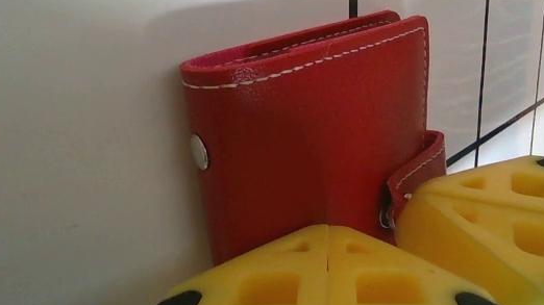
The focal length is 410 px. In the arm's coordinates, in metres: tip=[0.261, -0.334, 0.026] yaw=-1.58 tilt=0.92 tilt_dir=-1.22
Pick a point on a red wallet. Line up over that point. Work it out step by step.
Red wallet: at (308, 119)
Going straight down, the gripper lands at: (280, 225)
Offset right in the image ≈ -0.006 m (measured in the arm's xy plane; from this camera angle, the point appears right of the landing spot)
Offset up in the image ≈ 0.031 m
Image right, in the arm's axes = (cos(yaw), sin(yaw)) = (cos(-1.58), sin(-1.58)) = (-0.009, -1.000)
Image up, in the arm's axes = (-sin(yaw), cos(yaw)) = (1.000, -0.009)
Move = offset right · image right + offset up · image up = -0.006 · (-0.009, -1.000) + 0.031 · (1.000, -0.009) = (0.031, 0.006) m
New position = tip + move = (0.261, -0.334) + (0.031, 0.006) = (0.292, -0.328) m
Length of the move = √(0.031² + 0.006²) = 0.032 m
Lined up already (within 0.02 m)? 0.032 ≥ 0.02, so no
